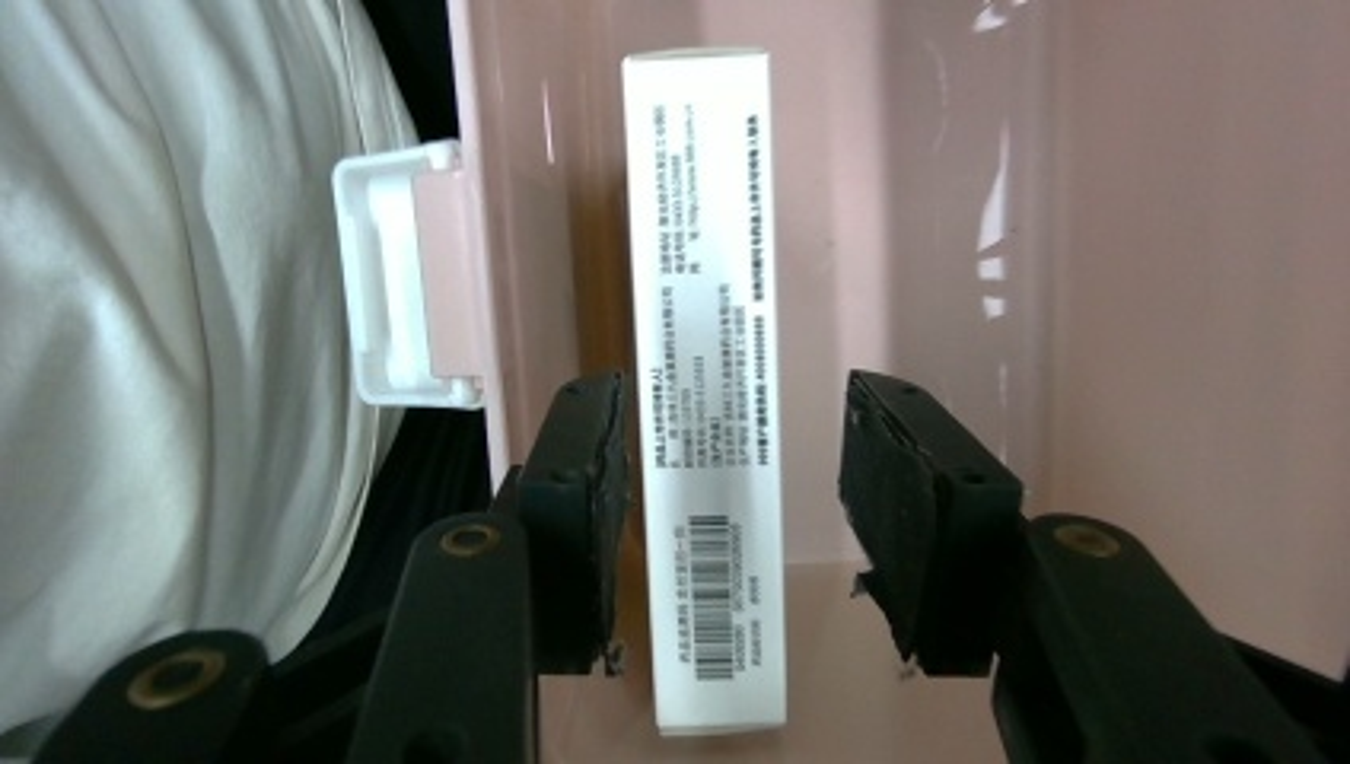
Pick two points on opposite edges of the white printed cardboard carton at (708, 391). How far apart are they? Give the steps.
Actual span ≈ 2.8 cm
Opposite edges: (639, 394), (779, 389)
Apparent span = √((779 − 639)² + (394 − 389)²) = 140 px
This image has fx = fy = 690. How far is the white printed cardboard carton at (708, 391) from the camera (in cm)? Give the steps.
Distance from the camera = focal length × actual span / apparent span = 690 × 2.8 / 140 = 13.8 cm
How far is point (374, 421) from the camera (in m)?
0.285
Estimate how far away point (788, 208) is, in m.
0.227
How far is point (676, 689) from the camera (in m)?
0.147
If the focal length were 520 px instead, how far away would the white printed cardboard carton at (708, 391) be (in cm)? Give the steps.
Distance from the camera = focal length × actual span / apparent span = 520 × 2.8 / 140 = 10.4 cm
